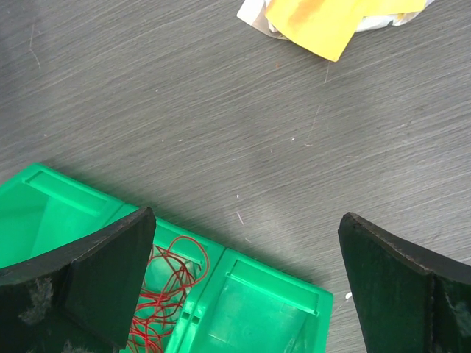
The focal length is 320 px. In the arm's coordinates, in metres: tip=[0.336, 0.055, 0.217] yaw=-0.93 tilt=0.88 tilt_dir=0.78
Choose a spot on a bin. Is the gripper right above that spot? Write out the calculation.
Bin: pixel (252, 309)
Spot straight below the gripper: (278, 195)
Gap right in the image: about -0.030 m
Gap up in the image: about -0.130 m
Image right, in the arm's axes = (cos(yaw), sin(yaw)) = (cos(-0.93), sin(-0.93)) = (0.598, -0.802)
Image up, in the arm's axes = (-sin(yaw), cos(yaw)) = (0.802, 0.598)
Move = gap right * image right + gap up * image up = -0.030 * (0.598, -0.802) + (-0.130) * (0.802, 0.598) = (-0.122, -0.054) m
Goal = tip + move = (0.336, 0.055) + (-0.122, -0.054) = (0.214, 0.001) m
Distance to move = sqrt((-0.122)^2 + (-0.054)^2) = 0.133 m
Lined up (within 0.02 m)? 0.133 >= 0.02, so no
